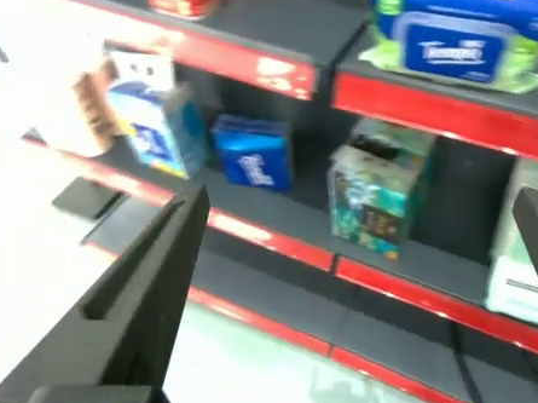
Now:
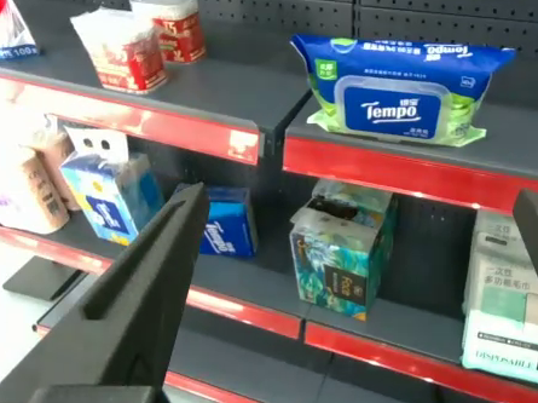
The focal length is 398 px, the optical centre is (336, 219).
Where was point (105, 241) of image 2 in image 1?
[147, 167]
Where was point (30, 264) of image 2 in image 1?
[76, 183]
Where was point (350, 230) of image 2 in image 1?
[390, 171]
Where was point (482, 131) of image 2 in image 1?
out of view
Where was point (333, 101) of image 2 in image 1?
[392, 37]
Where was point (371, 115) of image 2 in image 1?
[430, 55]
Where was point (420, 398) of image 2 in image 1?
[437, 334]
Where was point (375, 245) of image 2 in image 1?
[413, 186]
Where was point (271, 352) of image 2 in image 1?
[299, 282]
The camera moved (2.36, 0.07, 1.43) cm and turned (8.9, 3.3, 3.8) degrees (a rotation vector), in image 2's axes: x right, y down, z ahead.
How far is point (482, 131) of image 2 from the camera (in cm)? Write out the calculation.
In image 1: out of view, so can't triangulate
Depth by eye ~ 43.0 cm
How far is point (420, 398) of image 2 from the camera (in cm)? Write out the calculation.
In image 1: (437, 334)
Lens distortion: small
Corrected for the turn = (437, 334) rotated by (-8.9, -3.3, -3.8) degrees = (428, 396)
Disparity in x = 428 - 420 = 8 px, too small to triangulate
Depth by eye ~ 89.8 cm
